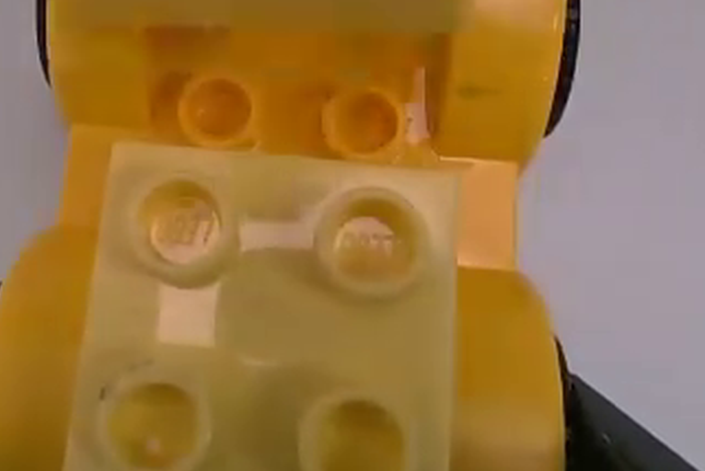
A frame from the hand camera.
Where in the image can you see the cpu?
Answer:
can't see any cpu
Can you see a pale yellow brick? (yes/no)
Answer:
yes
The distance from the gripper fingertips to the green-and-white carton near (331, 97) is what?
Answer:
no green-and-white carton visible
